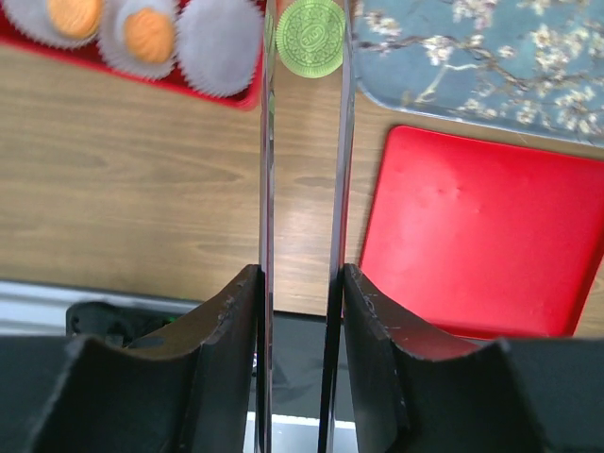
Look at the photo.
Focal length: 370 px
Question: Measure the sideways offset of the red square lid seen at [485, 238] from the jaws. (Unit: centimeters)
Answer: 18.6 centimeters right

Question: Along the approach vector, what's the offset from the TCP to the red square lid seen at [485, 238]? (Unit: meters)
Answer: about 0.148 meters

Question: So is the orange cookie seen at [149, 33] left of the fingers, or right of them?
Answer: left

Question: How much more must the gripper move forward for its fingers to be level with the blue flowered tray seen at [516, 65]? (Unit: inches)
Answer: about 9.4 inches

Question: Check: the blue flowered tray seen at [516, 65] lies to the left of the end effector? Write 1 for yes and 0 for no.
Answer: 0

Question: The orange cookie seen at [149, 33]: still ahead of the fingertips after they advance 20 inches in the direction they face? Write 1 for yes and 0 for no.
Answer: 0

